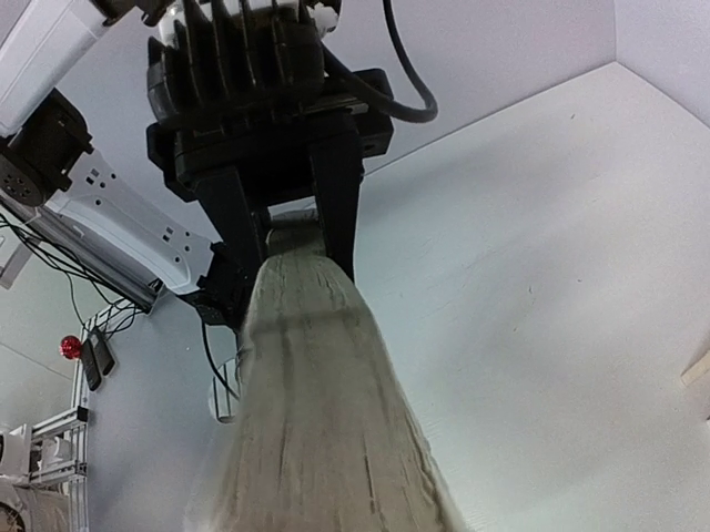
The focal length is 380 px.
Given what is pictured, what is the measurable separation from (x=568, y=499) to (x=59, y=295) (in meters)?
1.438

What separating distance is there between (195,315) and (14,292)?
99.2 centimetres

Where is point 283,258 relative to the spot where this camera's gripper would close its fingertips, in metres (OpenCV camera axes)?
(-0.024, -0.055, 0.050)

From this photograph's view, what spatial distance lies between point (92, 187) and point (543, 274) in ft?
1.641

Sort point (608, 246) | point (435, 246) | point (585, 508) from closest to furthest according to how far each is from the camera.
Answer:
point (585, 508)
point (608, 246)
point (435, 246)

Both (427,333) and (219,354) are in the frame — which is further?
(219,354)

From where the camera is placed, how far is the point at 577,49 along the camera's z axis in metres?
0.525

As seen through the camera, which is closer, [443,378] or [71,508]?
[443,378]

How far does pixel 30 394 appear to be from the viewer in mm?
1451

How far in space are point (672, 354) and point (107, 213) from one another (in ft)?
1.986

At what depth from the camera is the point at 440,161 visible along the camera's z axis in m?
0.589

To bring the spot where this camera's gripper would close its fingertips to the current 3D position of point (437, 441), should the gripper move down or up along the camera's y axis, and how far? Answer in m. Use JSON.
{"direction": "down", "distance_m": 0.135}

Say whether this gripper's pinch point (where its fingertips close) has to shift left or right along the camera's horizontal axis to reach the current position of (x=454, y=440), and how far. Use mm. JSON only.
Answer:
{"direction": "right", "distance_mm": 114}

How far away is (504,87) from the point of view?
565 millimetres

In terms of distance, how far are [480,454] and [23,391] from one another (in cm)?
218.6

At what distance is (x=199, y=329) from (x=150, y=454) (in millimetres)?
230

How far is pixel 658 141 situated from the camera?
1.396ft

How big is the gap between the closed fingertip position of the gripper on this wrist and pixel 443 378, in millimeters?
340

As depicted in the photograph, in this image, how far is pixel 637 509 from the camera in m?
0.240

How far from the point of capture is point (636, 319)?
33.7 centimetres

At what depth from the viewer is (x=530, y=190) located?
19.17 inches

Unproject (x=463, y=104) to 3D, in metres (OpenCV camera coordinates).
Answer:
(0.193, -0.271, 0.578)

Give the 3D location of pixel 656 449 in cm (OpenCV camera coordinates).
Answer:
(30.6, 18.1, 26.1)

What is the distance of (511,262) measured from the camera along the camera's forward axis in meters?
0.445

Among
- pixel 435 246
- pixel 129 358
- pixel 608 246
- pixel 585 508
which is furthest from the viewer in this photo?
pixel 129 358

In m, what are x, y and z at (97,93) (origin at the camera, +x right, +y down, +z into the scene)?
(-0.363, -0.252, 0.433)

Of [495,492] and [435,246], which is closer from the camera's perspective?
[495,492]
